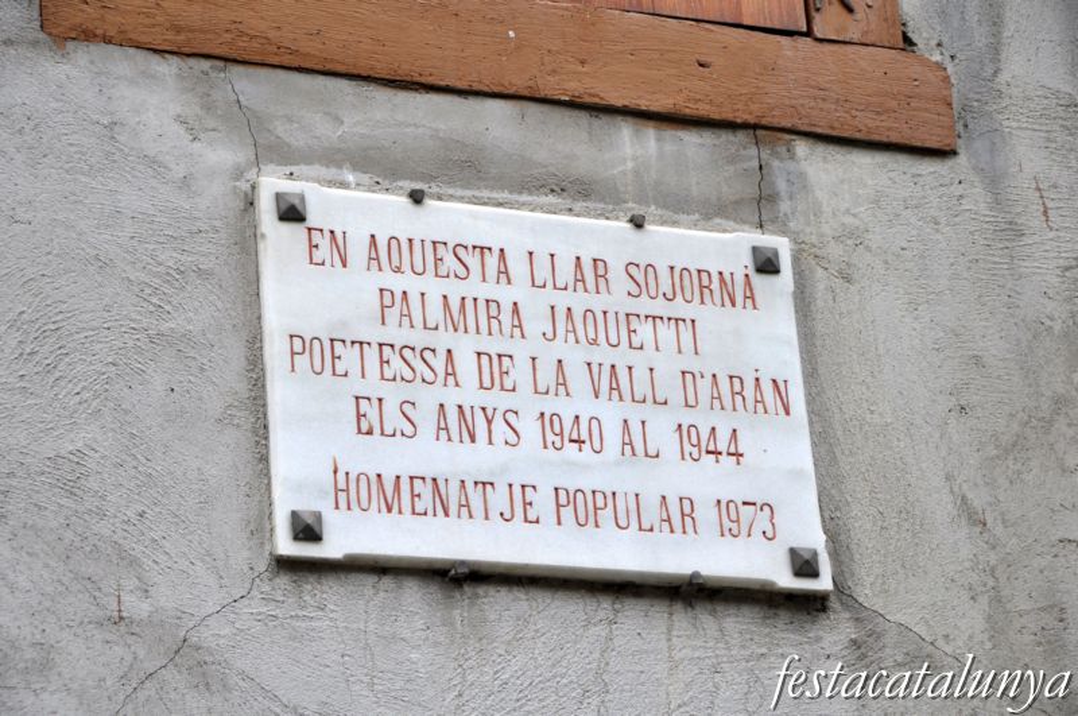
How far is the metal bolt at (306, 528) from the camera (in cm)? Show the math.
Endpoints: (306, 510), (306, 542)
True span ~ 3.1 cm
Apparent span = 542 - 510 = 32 px
Focal length ~ 2890 px
Distance from the camera = focal length * true span / apparent span = 2890 * 3.1 / 32 = 280.0 cm
